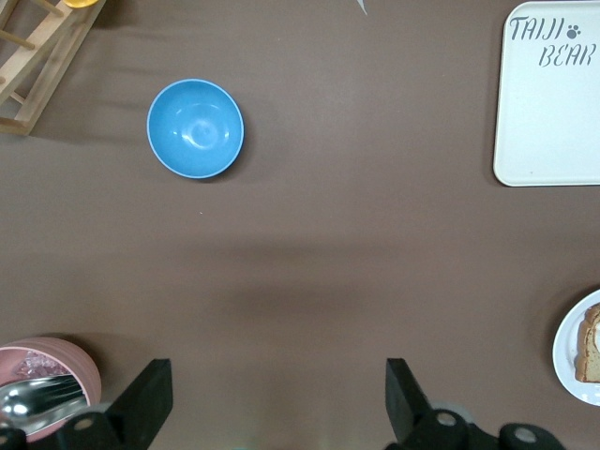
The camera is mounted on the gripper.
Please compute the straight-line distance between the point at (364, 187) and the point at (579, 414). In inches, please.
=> 22.6 in
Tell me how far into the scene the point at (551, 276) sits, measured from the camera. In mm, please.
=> 604 mm
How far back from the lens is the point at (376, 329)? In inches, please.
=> 24.2 in
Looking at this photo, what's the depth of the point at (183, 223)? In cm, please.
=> 58.0 cm
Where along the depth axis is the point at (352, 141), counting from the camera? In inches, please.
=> 22.1 in
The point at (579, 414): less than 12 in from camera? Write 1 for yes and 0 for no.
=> 0
